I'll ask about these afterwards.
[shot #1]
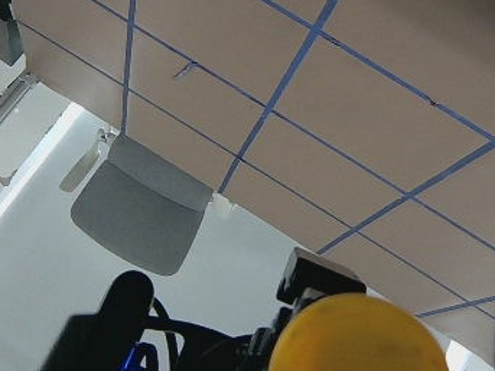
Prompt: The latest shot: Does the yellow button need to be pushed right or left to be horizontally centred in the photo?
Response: Left.

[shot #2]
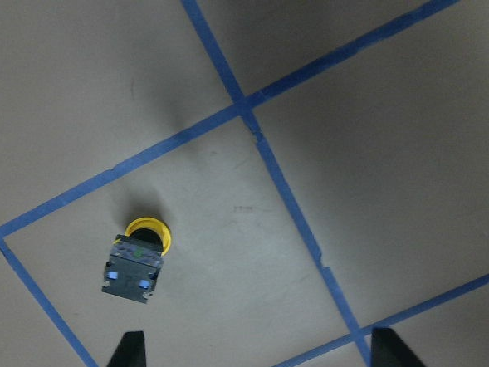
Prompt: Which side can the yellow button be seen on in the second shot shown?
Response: Left.

